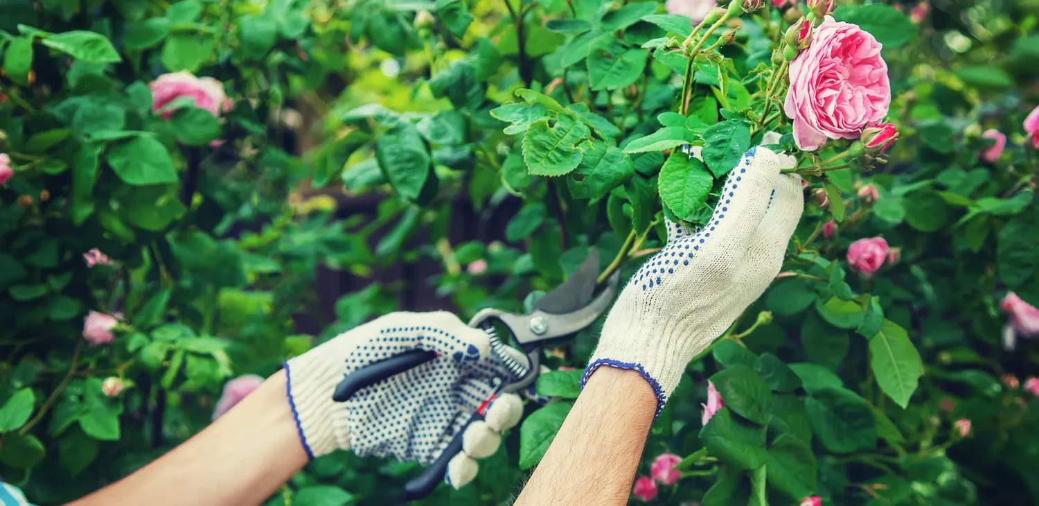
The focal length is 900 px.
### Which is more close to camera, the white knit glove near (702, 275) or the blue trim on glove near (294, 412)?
That's the white knit glove.

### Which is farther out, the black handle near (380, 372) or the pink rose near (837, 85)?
The black handle.

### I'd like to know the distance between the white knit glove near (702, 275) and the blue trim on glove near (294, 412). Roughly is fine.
Best guess: 31 centimeters.

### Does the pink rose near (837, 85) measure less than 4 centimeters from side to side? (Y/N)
N

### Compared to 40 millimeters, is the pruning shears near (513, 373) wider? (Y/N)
Y

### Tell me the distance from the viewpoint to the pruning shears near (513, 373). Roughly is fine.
It's roughly 64 centimeters from the lens.

